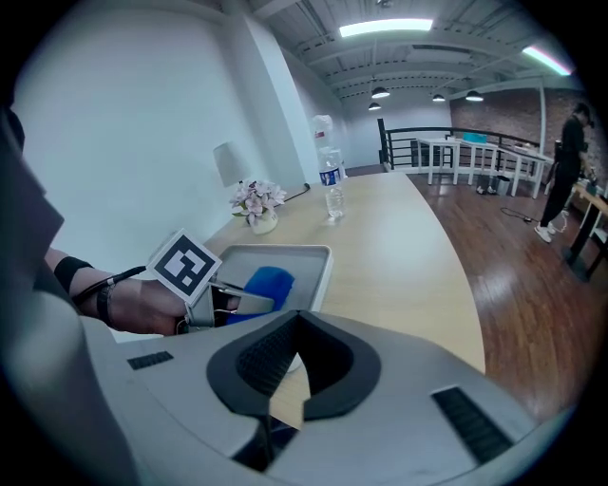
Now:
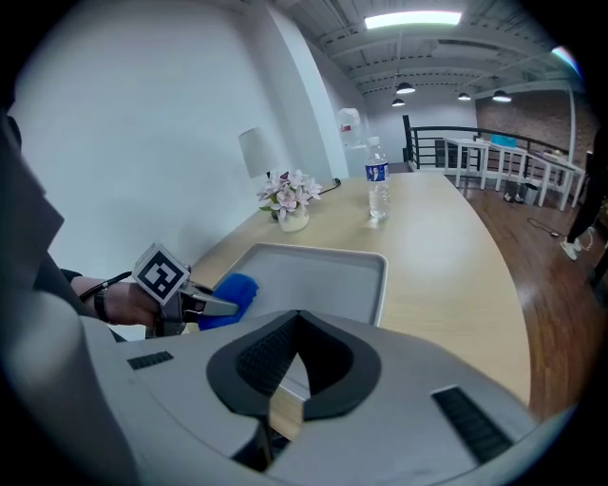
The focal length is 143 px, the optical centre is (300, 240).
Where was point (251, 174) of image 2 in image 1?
[225, 183]
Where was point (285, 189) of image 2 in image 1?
[252, 196]
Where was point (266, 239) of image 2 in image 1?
[239, 241]
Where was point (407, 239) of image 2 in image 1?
[356, 233]
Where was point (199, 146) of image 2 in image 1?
[178, 158]
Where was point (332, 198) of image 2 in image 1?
[300, 202]
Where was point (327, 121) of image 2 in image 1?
[300, 129]
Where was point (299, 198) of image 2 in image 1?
[266, 204]
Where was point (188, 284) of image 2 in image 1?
moved
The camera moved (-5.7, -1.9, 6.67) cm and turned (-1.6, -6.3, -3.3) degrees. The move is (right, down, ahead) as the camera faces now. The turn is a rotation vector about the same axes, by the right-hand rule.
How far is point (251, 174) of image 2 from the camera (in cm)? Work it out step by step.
In image 1: (225, 183)
Lens distortion: too large to triangulate
Depth ≈ 54.1 cm
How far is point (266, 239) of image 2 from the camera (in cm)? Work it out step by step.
In image 1: (239, 241)
Lens distortion: small
With the camera's turn undone = (239, 241) rotated by (1.6, 6.3, 3.3) degrees = (257, 234)
Parallax in x = 257 − 266 = -9 px, too small to triangulate
Depth ≈ 53.3 cm
